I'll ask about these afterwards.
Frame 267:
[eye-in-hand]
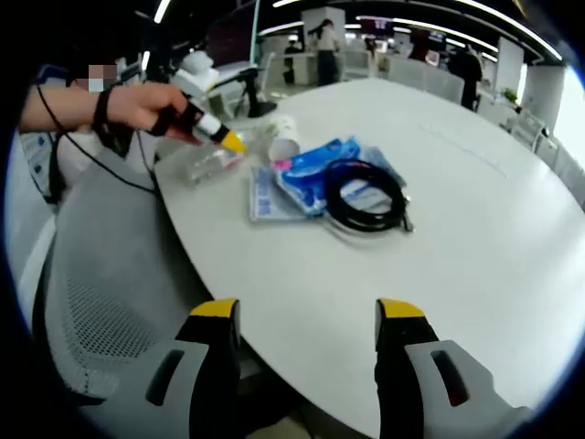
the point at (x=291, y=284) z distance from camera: 7.3 inches
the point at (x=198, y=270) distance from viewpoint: 7.9 inches
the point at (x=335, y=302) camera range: 6.6 inches
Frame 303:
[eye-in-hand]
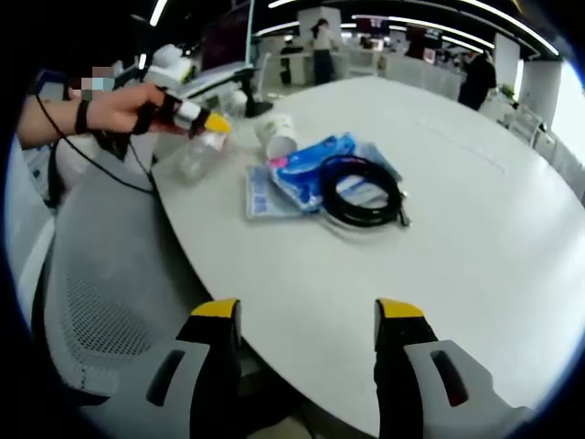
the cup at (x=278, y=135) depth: 11.0 inches
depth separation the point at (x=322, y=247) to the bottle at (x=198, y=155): 3.1 inches
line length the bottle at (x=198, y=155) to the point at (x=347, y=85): 28.0 inches
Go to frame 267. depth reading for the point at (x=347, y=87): 26.7 inches
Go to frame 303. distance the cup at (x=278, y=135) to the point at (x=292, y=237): 6.4 inches
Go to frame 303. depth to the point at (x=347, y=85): 26.9 inches
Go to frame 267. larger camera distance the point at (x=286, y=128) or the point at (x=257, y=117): the point at (x=257, y=117)
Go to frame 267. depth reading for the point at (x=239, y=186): 11.5 inches
